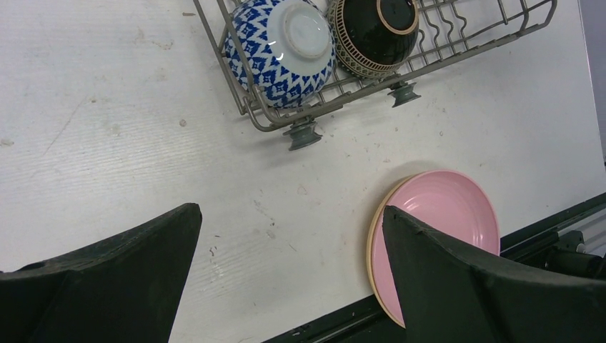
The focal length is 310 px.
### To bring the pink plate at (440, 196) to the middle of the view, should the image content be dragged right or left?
left

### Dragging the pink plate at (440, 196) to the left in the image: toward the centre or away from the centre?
toward the centre

